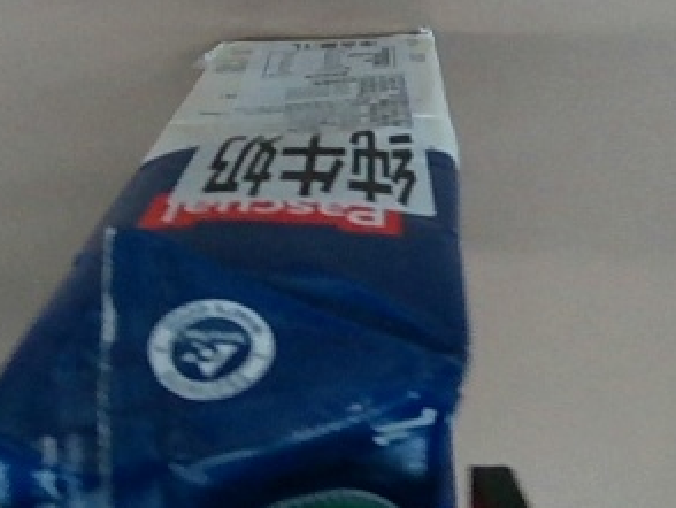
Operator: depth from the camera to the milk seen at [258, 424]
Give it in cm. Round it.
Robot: Roughly 12 cm.
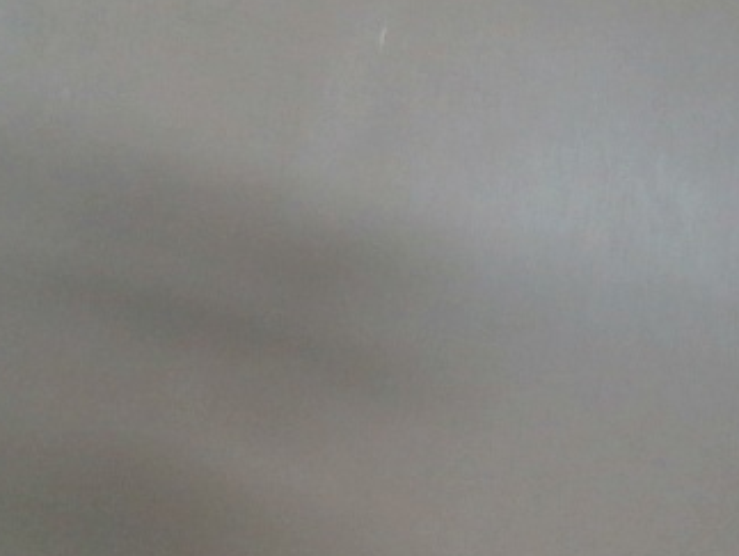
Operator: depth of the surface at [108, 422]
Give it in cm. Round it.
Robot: Roughly 59 cm.
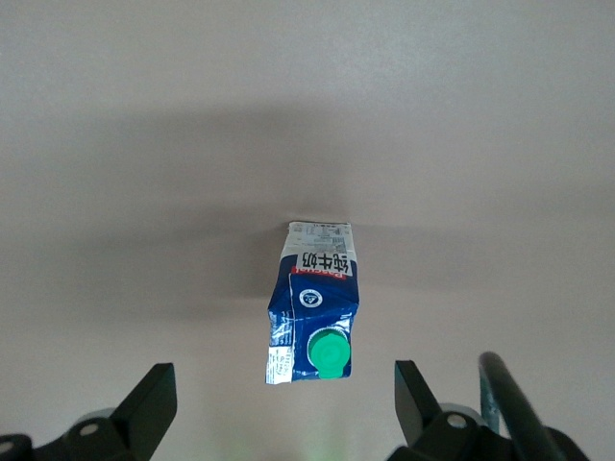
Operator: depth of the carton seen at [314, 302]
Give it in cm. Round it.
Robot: Roughly 29 cm.
